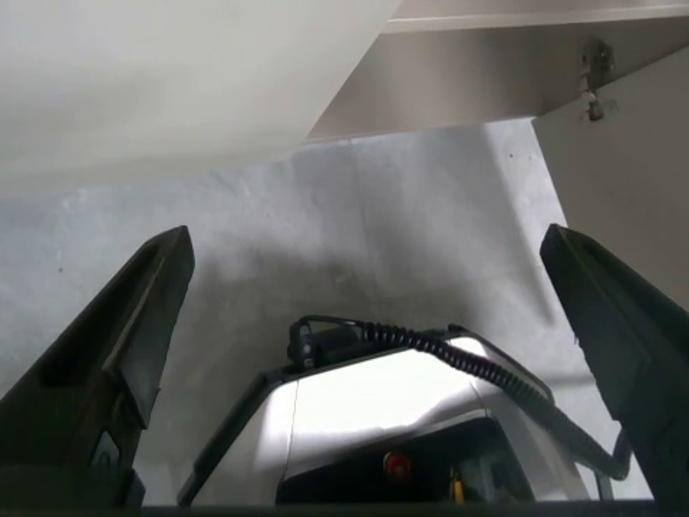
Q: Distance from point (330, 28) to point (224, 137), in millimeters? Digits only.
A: 206
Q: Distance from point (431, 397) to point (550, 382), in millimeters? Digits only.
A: 482
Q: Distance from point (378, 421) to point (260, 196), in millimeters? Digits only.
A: 373
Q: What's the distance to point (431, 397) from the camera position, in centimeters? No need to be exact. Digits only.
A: 50
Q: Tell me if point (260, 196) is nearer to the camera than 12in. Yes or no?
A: No.
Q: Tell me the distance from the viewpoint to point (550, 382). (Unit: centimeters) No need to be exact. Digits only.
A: 88
